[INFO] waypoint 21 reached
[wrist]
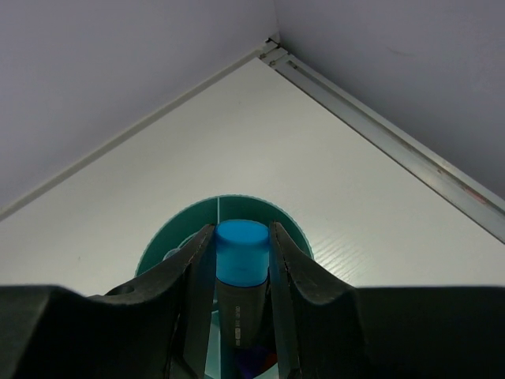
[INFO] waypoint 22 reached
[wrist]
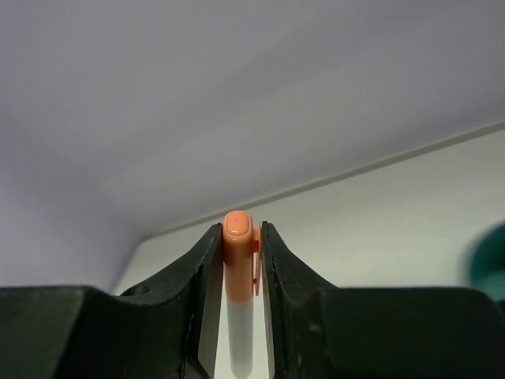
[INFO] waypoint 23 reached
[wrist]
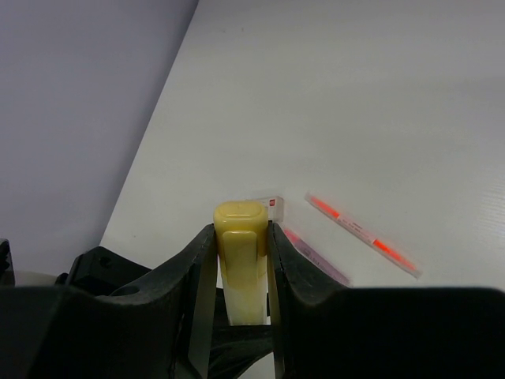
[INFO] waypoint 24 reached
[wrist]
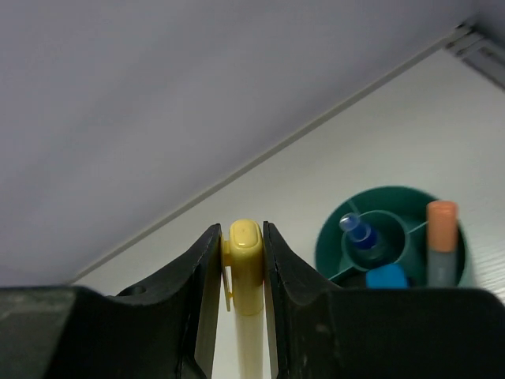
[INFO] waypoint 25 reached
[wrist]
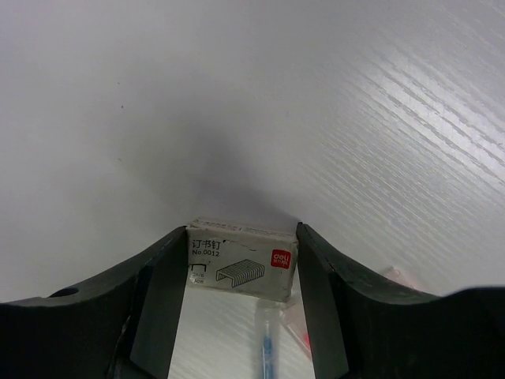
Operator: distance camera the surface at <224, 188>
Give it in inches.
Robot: About 5.9 inches from the camera.
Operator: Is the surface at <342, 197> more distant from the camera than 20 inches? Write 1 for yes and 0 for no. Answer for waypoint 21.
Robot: 0
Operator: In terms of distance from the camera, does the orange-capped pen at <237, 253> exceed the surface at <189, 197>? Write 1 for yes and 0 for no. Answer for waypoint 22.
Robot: 0
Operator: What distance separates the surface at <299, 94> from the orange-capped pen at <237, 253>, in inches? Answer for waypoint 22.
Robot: Approximately 19.2 inches.
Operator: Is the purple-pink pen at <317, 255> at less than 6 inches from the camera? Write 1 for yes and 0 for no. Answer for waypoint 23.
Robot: 0
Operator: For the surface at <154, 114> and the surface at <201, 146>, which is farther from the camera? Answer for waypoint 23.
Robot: The surface at <154, 114>, by depth.
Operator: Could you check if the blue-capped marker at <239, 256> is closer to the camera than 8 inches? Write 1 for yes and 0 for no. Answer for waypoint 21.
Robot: 1
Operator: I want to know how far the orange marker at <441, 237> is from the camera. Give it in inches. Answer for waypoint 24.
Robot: About 10.6 inches from the camera.
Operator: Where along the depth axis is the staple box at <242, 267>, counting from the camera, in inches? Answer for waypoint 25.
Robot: Estimated at 5.4 inches.
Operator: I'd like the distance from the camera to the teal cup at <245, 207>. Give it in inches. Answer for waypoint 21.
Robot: That's 10.6 inches.
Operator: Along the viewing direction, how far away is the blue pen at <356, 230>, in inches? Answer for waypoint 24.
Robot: 10.9 inches or so.
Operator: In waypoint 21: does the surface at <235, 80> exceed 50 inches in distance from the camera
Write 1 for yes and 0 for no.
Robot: 0
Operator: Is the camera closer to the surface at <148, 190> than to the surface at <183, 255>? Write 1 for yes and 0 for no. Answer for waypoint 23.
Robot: 0
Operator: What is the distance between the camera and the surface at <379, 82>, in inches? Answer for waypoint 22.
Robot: About 21.2 inches from the camera.
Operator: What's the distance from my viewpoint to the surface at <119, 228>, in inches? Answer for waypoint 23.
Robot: 23.6 inches from the camera.
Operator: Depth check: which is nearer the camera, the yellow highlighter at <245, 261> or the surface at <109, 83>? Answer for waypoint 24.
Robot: The nearer one is the yellow highlighter at <245, 261>.
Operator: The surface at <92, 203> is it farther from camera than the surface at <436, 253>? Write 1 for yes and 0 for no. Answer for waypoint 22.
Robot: 1
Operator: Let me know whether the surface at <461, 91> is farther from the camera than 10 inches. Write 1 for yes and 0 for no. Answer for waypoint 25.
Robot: 0
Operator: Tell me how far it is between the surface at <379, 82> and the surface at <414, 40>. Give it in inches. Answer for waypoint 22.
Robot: Looks like 3.2 inches.
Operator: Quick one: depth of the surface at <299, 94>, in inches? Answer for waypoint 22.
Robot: Estimated at 22.7 inches.
